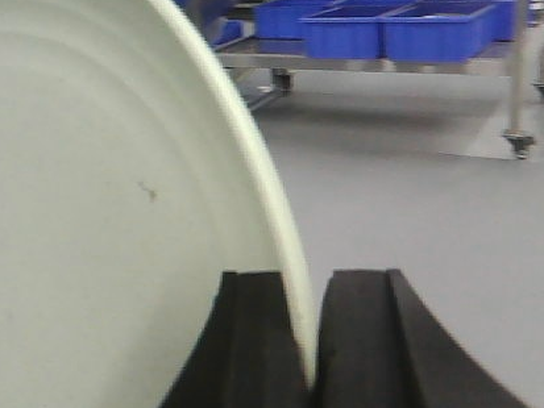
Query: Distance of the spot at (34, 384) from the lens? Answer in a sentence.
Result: The spot at (34, 384) has a depth from the camera of 17.8 cm.
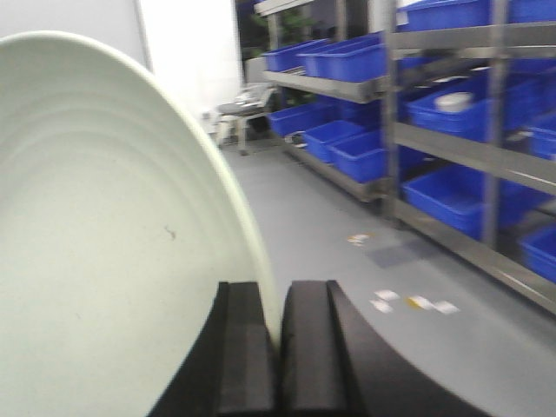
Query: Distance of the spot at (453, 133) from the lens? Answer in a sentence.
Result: The spot at (453, 133) has a depth from the camera of 179.7 cm.
